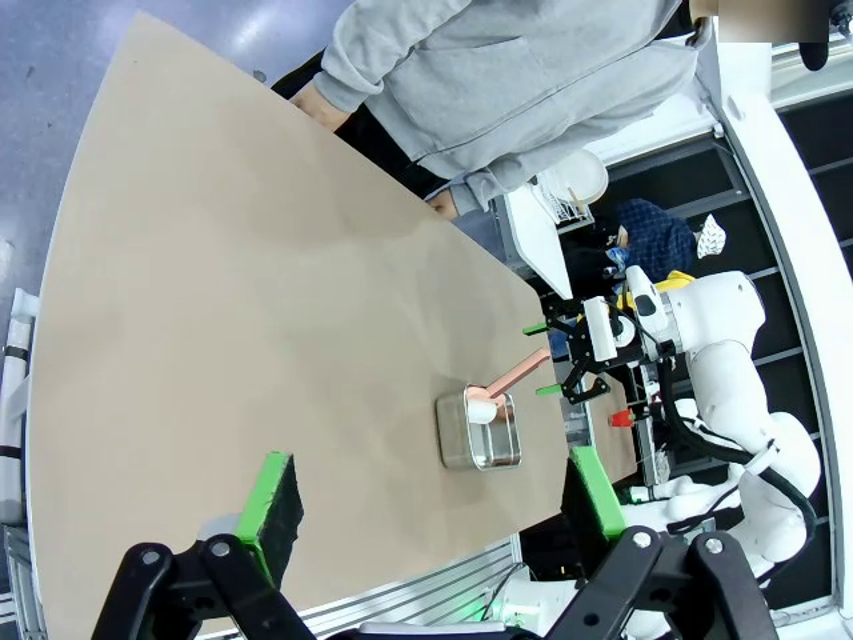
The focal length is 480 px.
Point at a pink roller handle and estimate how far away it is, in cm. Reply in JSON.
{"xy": [525, 367], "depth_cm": 69.6}
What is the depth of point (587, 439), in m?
2.005
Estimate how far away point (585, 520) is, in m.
0.124
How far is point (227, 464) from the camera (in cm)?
37.2
